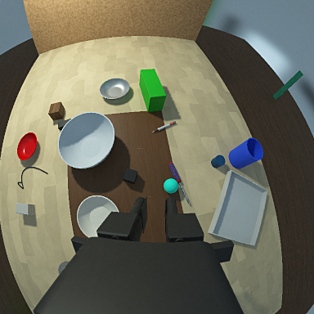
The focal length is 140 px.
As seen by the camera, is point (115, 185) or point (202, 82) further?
point (202, 82)

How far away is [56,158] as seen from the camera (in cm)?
40.8

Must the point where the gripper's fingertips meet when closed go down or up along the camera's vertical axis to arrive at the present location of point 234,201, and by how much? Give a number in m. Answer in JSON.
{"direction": "down", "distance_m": 0.106}

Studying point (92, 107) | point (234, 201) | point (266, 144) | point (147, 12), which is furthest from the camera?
point (266, 144)

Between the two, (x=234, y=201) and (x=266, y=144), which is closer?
(x=234, y=201)

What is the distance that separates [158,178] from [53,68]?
2.608 ft

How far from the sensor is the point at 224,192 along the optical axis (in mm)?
426

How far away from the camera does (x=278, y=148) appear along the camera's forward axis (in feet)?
5.53

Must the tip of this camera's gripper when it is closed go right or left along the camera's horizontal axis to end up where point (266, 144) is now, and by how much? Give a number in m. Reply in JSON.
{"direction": "right", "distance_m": 1.589}

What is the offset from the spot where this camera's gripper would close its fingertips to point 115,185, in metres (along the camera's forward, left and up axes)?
(0.268, 0.121, -0.031)

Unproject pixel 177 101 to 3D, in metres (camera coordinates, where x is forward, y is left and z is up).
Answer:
(0.553, -0.078, 0.224)

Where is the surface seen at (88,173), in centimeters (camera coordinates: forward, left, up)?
(41.0, 21.3, -5.1)

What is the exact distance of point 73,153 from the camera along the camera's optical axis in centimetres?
40.6

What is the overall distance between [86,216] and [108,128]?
269mm

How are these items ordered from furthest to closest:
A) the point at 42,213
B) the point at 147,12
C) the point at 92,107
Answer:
1. the point at 147,12
2. the point at 92,107
3. the point at 42,213

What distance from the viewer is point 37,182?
36.9 centimetres

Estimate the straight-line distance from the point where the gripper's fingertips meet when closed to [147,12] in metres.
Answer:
1.02

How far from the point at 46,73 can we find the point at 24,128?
342 millimetres

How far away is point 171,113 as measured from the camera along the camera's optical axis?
1.732ft

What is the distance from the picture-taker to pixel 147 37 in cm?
73.7

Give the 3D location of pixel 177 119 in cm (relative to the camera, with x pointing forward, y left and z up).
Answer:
(52.1, -7.3, 13.8)

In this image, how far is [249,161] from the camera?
413 mm

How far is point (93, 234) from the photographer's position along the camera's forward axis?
336 millimetres

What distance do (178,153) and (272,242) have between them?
0.57 metres

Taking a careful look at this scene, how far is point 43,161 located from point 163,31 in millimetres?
1011

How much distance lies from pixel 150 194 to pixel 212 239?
0.810 ft

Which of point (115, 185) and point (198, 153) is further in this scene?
point (198, 153)
